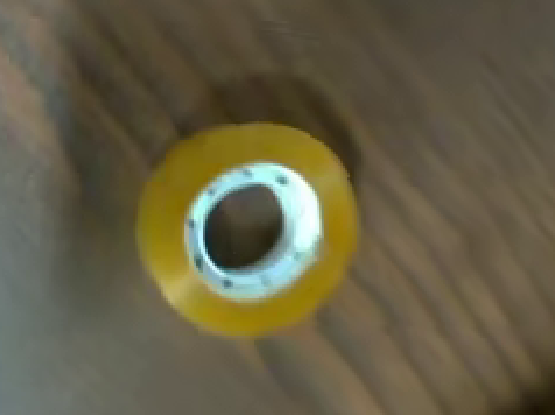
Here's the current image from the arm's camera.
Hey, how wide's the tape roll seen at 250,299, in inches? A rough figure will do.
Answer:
2 in
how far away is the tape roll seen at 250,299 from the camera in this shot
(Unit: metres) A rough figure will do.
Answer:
0.20 m
